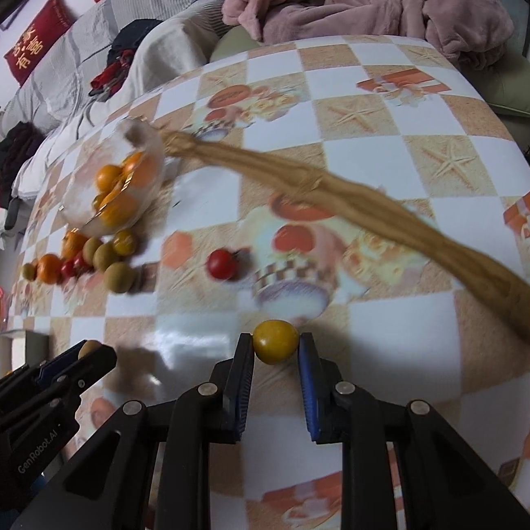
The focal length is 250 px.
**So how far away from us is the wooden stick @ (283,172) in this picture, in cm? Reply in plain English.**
About 16.3 cm.

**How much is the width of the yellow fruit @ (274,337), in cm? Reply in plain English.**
Close to 2.1 cm.

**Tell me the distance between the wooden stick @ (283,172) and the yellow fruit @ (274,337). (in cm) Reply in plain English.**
Just about 11.4 cm.

